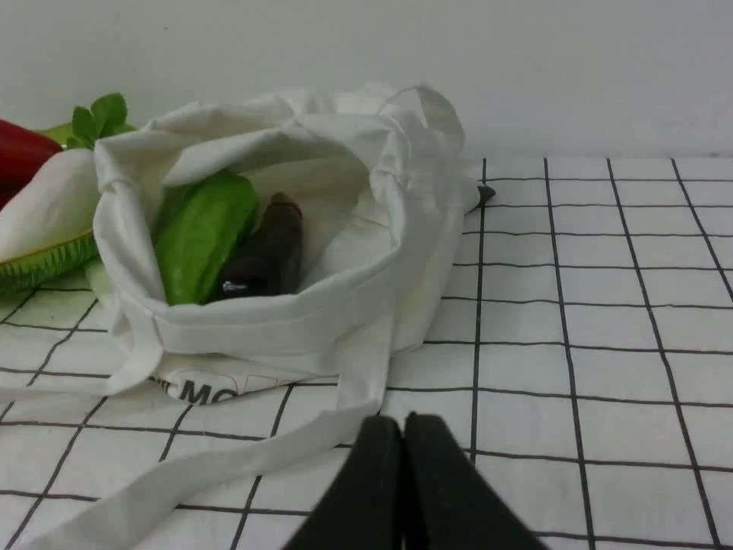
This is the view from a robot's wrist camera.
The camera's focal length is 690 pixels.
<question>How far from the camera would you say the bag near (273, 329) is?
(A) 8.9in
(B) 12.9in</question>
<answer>B</answer>
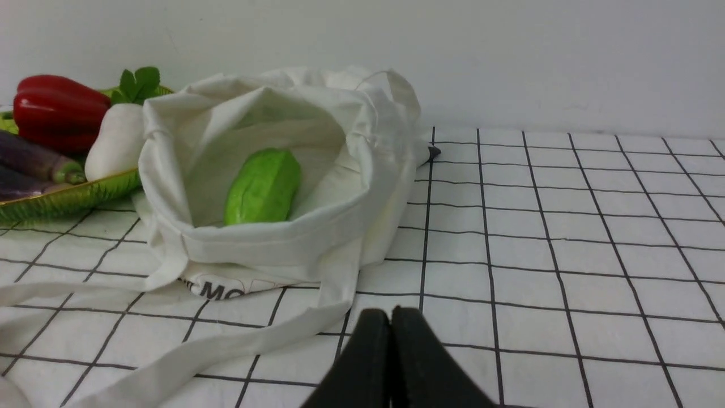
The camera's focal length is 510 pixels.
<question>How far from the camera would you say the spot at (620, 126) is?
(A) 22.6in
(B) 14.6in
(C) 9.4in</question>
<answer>A</answer>
